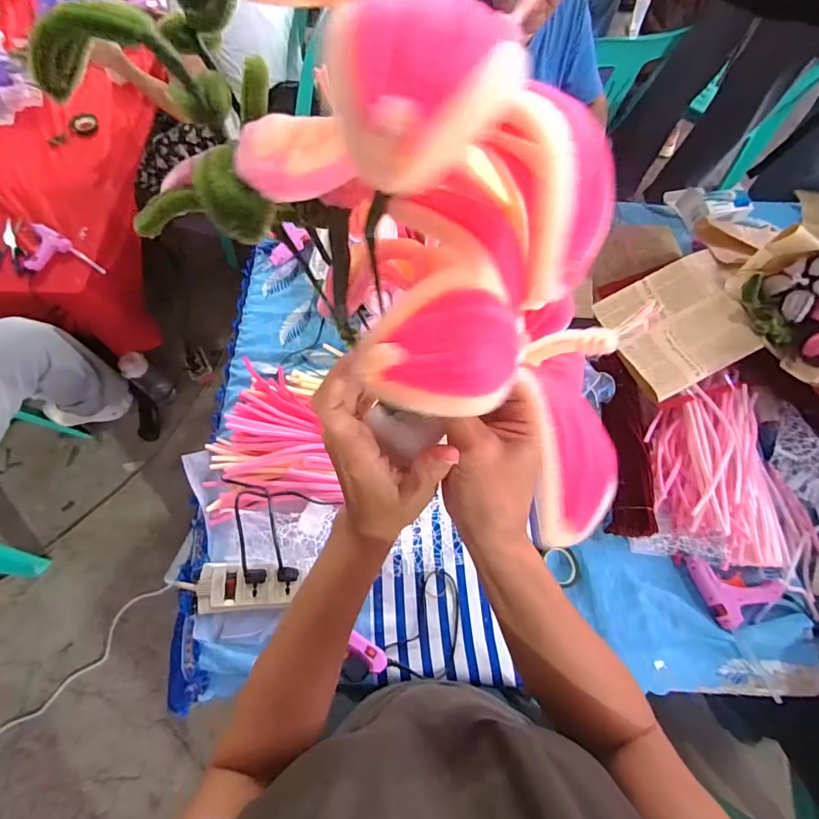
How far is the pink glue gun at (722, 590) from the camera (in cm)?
66.0
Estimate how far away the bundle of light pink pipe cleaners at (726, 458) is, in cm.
70.9
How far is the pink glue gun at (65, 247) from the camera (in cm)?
108.1
